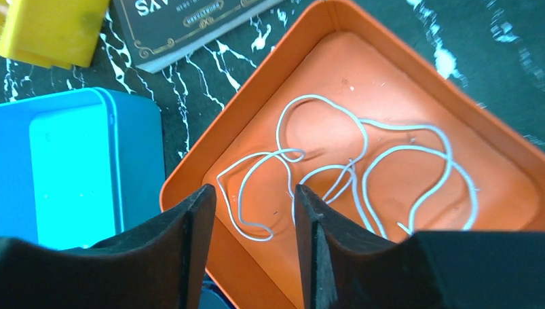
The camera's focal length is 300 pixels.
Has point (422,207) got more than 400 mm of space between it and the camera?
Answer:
No
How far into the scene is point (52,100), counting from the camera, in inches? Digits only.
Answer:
10.1
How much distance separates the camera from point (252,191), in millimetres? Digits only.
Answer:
244
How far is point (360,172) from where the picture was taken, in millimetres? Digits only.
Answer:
215
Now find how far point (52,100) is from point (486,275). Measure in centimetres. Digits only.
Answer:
32.1
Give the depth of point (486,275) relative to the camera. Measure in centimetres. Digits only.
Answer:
3.1
